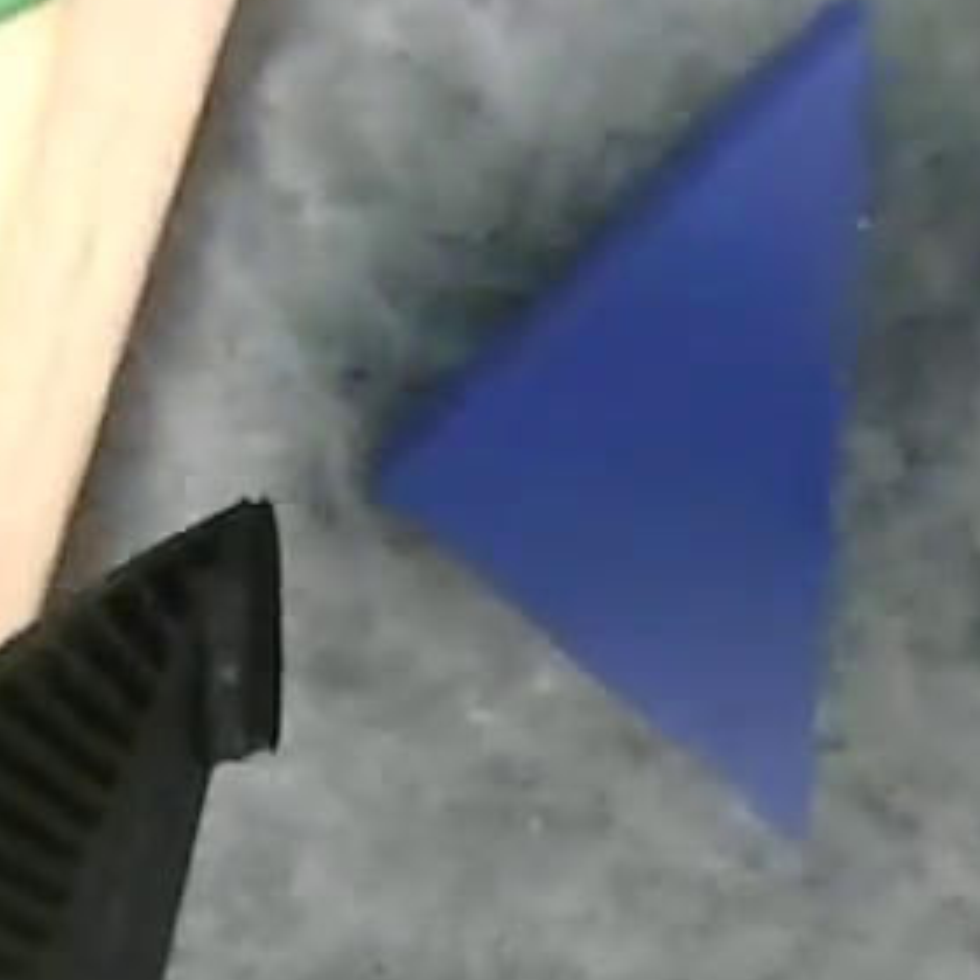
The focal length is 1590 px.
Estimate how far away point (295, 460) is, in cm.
12.7
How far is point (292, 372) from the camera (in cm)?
12.4
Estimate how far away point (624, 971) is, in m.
0.14
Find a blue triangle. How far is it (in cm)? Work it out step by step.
Location: (628, 463)
Edges: (446, 386), (840, 420)
Size in the image = √((840 - 446)² + (420 - 386)²) = 395 px
True size ≈ 2.9 cm
Depth = focal length × true size / size in the image = 1590 × 2.9 / 395 = 11.7 cm
